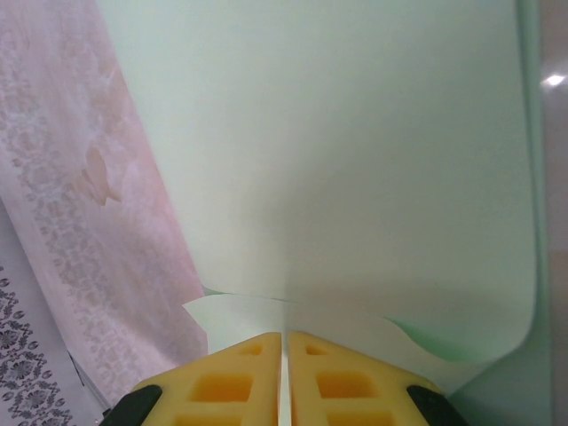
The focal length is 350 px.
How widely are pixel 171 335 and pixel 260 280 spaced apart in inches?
3.63

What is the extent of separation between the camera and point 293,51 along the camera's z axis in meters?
0.061

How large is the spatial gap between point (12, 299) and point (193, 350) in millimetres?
569

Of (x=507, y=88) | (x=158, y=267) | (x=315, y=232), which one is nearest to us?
(x=507, y=88)

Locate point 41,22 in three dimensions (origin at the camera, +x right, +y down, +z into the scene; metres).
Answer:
(-0.102, -0.082, 0.145)

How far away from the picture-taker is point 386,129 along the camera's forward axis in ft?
0.174

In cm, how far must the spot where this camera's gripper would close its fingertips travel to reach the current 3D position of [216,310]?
3.2

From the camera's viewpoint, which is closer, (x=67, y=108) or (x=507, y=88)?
(x=507, y=88)

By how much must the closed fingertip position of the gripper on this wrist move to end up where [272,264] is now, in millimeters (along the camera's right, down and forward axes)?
(-4, -24, -9)

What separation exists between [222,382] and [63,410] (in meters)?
0.713

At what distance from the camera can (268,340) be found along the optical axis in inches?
3.28

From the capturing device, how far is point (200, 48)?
3.07 inches

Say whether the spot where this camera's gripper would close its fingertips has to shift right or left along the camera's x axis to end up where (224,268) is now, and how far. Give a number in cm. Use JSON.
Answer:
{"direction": "left", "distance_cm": 1.8}

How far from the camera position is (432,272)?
54mm

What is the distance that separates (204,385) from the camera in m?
0.069

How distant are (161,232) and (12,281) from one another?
1.898 feet

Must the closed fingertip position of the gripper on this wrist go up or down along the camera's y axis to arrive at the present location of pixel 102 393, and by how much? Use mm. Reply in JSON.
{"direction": "down", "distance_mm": 193}

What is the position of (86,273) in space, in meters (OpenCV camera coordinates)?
(-0.147, 0.042, 0.256)

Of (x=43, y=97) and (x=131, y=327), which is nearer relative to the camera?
(x=43, y=97)

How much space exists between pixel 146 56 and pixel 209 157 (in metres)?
0.035

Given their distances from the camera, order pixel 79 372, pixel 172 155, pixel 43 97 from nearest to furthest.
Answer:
pixel 172 155 → pixel 43 97 → pixel 79 372

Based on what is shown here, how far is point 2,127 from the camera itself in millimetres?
302

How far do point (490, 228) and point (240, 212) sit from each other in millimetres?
55

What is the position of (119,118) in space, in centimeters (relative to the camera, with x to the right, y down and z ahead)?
(-5.8, -3.5, 12.2)

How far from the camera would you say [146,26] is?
0.090 meters

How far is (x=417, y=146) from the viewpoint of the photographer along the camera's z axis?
0.050 meters

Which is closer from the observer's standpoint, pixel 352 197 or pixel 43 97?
pixel 352 197
